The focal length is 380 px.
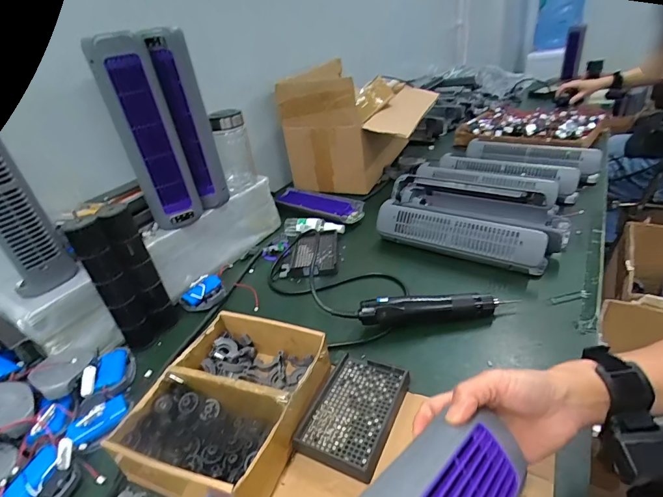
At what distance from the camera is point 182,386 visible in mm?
456

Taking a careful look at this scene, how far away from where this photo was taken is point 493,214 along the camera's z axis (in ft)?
2.30

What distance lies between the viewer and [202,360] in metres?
0.50

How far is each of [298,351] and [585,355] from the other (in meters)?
0.33

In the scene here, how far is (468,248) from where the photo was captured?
685mm

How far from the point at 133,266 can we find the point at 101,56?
300mm

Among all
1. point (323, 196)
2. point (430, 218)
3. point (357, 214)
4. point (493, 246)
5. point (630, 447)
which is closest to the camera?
point (630, 447)

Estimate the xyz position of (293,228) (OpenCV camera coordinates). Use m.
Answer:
(-0.083, -0.044, 0.827)

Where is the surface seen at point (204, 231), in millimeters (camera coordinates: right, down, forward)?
(-245, -32, 727)

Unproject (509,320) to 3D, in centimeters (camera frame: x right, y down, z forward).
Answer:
(26.0, 10.5, 54.8)

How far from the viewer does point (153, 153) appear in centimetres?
60.3

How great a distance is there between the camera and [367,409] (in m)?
0.43

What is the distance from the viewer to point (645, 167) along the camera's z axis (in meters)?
1.35

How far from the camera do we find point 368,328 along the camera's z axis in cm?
54.5

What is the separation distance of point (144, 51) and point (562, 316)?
2.379 ft

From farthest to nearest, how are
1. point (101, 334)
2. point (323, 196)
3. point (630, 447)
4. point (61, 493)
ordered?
point (323, 196)
point (101, 334)
point (61, 493)
point (630, 447)

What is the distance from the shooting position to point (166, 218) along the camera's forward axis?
2.157 feet

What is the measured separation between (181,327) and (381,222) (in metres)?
0.41

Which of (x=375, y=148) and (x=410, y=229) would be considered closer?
(x=410, y=229)

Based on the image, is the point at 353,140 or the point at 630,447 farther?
the point at 353,140

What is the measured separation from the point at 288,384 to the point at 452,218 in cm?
42.1

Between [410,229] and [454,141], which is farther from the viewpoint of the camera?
[454,141]

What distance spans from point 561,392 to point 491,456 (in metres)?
0.08
